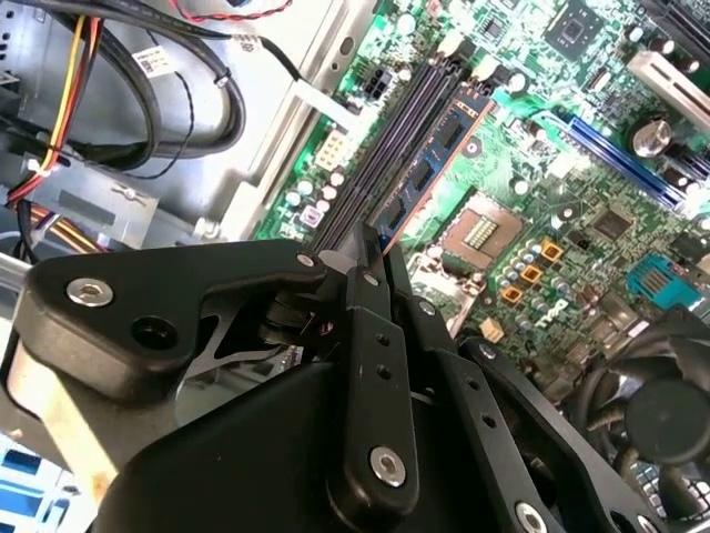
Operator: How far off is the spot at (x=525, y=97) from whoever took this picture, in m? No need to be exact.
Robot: In camera coordinates, the spot at (x=525, y=97) has a depth of 0.23 m.
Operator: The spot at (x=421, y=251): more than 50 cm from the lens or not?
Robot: No
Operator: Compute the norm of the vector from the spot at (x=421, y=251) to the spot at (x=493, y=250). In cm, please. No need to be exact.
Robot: As the crow flies, the spot at (x=421, y=251) to the spot at (x=493, y=250) is 5 cm.
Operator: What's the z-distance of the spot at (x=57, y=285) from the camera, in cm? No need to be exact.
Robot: The depth of the spot at (x=57, y=285) is 7 cm.
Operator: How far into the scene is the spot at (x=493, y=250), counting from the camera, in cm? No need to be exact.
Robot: From the viewpoint of this photo, the spot at (x=493, y=250) is 28 cm away.
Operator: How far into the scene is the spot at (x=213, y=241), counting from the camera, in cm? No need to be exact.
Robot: The range from the camera to the spot at (x=213, y=241) is 27 cm.
